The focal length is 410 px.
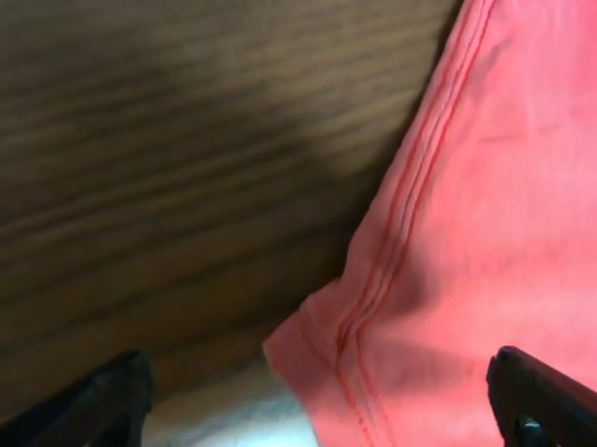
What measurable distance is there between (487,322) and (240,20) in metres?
0.123

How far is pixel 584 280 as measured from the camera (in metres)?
0.144

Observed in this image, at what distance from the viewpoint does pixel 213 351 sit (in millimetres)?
113

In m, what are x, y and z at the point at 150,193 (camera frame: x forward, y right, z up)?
(0.113, -0.040, 0.008)

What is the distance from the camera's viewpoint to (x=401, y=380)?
12.5 centimetres

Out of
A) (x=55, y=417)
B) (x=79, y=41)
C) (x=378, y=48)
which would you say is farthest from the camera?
(x=378, y=48)

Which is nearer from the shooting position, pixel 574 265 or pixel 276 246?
pixel 276 246

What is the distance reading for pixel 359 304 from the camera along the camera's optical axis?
12.3 centimetres

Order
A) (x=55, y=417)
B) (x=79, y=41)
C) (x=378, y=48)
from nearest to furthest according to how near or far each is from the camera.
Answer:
(x=55, y=417), (x=79, y=41), (x=378, y=48)

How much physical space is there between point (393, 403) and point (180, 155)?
0.096 m

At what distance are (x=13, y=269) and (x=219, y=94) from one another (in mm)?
70

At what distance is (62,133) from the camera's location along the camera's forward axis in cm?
11.0

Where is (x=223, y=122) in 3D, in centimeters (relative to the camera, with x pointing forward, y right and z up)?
(11.9, -2.1, 2.9)

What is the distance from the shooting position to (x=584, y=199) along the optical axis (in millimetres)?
148

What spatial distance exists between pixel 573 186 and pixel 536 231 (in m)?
0.025

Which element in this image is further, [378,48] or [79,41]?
[378,48]

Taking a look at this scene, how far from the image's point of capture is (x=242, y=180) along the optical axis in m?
0.119

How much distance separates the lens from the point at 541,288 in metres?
0.139

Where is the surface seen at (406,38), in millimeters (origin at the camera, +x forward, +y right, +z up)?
(136, 36, 62)

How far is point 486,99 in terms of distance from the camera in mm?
141

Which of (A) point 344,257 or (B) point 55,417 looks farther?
(A) point 344,257

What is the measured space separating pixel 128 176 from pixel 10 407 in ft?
0.205

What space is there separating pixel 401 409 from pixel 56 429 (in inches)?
3.71
